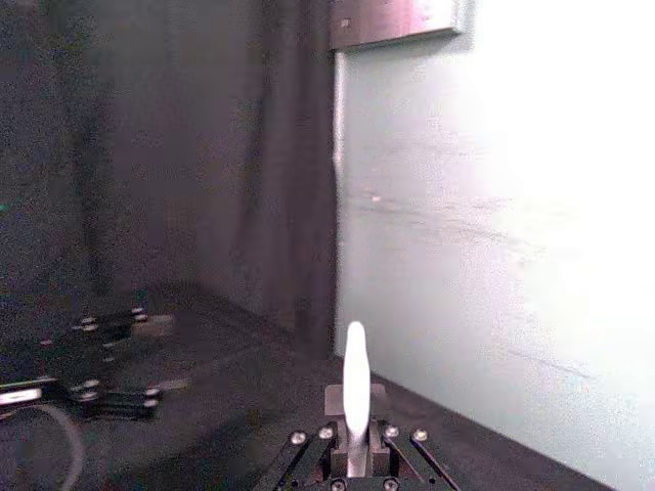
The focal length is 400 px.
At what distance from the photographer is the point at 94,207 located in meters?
0.713

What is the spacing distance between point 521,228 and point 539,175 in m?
0.089

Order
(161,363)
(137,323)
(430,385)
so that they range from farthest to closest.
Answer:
(430,385)
(161,363)
(137,323)

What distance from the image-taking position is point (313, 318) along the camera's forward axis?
0.935 metres

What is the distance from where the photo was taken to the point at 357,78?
825 mm

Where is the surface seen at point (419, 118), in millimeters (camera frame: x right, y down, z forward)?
(172, -239, 750)

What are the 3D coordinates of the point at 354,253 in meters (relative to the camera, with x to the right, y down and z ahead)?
(0.062, 0.016, 0.908)

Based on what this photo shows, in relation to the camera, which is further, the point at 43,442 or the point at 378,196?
the point at 378,196

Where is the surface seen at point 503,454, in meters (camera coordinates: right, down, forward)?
(0.171, 0.203, 0.388)

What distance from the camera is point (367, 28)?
29.43 inches

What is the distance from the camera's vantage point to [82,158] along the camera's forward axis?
0.682m

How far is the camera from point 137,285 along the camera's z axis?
80.2 centimetres

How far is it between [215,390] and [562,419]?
570mm

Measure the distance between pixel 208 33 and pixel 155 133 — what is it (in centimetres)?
20.7

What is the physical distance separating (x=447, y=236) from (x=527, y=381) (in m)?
0.285

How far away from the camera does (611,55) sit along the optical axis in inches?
21.44

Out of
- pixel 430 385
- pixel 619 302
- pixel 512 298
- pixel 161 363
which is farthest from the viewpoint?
pixel 430 385

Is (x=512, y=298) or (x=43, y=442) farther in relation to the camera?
(x=512, y=298)

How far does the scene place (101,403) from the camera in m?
0.295

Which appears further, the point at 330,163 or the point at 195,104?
the point at 330,163

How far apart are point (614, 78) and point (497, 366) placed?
490 mm

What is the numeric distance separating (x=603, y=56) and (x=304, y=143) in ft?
1.718

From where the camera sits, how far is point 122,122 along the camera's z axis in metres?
0.700
